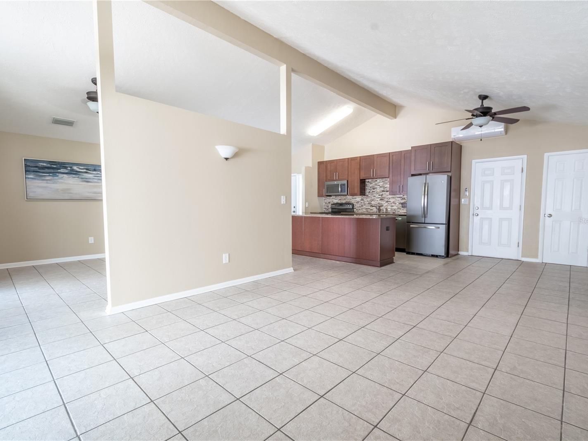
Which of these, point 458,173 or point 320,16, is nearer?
point 320,16

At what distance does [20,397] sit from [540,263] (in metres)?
7.11

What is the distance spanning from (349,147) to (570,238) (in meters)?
4.82

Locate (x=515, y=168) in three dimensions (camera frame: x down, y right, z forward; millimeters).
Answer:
(-994, 4195, 5728)

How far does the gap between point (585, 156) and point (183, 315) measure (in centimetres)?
668

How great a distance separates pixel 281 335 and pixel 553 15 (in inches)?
128

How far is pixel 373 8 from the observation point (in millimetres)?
2780

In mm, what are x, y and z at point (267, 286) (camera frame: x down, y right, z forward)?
(876, -354, 3863)

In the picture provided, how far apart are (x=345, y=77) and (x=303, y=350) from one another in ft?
15.2

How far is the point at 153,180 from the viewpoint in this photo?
10.1ft

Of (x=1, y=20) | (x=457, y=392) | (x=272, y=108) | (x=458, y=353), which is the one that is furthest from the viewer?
(x=272, y=108)

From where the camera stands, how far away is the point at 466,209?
6.31 meters

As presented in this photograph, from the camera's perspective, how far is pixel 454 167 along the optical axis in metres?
6.05

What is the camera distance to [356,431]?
1399 millimetres

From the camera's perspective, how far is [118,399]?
159cm

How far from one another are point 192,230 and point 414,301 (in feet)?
8.74

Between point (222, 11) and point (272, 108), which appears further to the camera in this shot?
point (272, 108)

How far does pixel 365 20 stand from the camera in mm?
3018

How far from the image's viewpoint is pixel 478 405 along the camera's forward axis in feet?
5.28

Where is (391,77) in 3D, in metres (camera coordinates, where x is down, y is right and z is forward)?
(-2.22, 1.50, 4.61)

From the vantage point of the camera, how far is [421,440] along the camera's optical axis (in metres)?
1.35

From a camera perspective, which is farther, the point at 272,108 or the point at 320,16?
the point at 272,108

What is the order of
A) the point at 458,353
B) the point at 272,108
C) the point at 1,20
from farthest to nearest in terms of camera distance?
the point at 272,108
the point at 1,20
the point at 458,353
